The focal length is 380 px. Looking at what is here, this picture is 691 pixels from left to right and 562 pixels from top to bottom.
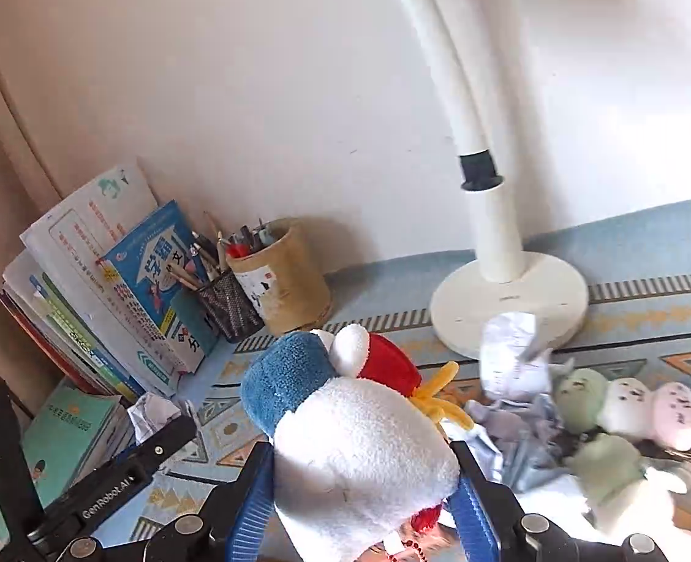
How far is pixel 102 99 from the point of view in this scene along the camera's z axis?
444 mm

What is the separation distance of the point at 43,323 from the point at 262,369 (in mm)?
499

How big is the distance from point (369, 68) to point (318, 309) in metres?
0.285

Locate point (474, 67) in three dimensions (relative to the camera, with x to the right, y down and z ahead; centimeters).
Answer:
(12.4, -22.2, 32.1)

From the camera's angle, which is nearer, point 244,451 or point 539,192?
point 244,451

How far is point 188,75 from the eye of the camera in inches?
15.86

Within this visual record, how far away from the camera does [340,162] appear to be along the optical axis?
0.428 m

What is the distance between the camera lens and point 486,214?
32.7cm

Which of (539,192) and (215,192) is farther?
(215,192)

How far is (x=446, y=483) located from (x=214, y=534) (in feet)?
0.206

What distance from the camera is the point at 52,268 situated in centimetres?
34.4

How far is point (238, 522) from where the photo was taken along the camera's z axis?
0.070 metres

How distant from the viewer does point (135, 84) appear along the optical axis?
422 mm

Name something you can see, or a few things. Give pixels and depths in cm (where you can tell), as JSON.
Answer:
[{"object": "paper ball", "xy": [153, 412]}, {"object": "plush toy", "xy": [358, 458], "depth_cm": 9.3}]

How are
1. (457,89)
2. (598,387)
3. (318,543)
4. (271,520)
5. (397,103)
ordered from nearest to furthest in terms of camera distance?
(318,543) < (598,387) < (271,520) < (457,89) < (397,103)

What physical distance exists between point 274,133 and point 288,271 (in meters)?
0.171

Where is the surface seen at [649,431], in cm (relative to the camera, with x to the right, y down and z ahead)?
(19.3, 8.4, 16.7)

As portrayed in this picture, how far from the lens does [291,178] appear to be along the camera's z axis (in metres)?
0.457
